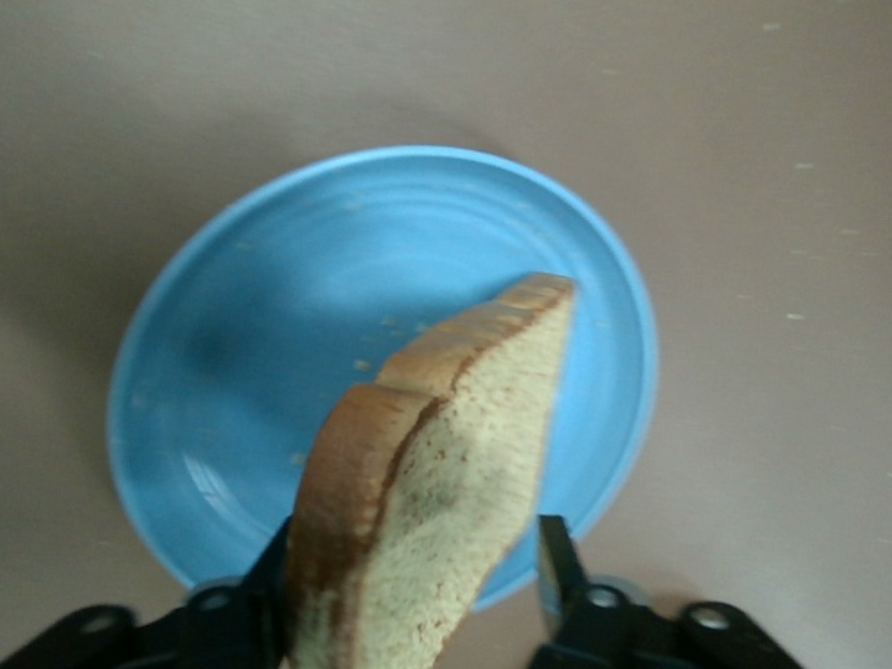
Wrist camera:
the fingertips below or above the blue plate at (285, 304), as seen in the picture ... below
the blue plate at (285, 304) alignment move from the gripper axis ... 5.1 cm to the left, then 6.7 cm up
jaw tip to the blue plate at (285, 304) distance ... 9.3 cm
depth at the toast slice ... 11.9 cm
